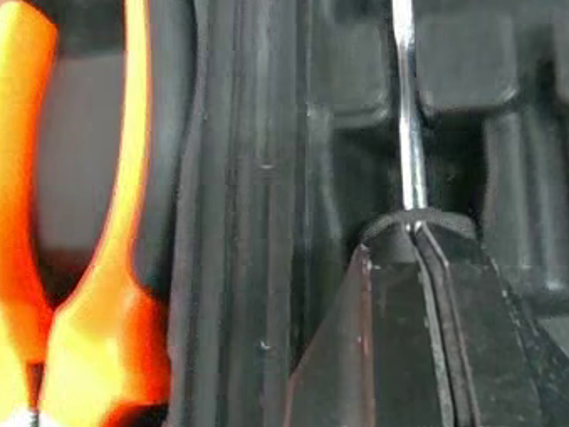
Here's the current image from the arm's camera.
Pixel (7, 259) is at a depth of 12.5 cm.
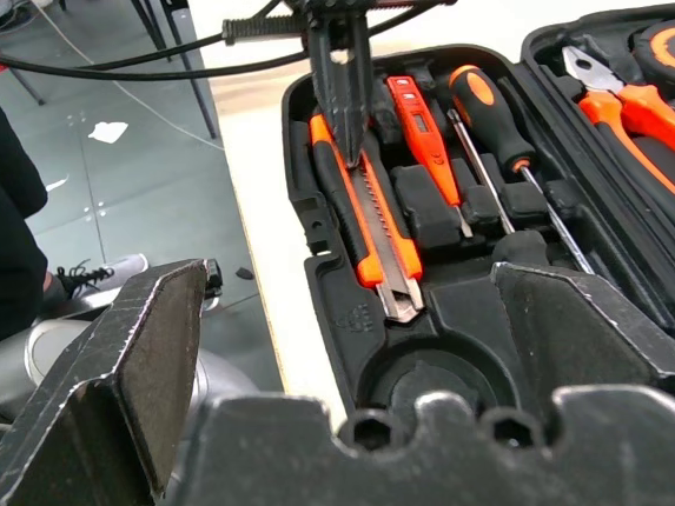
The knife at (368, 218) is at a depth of 22.6 cm.
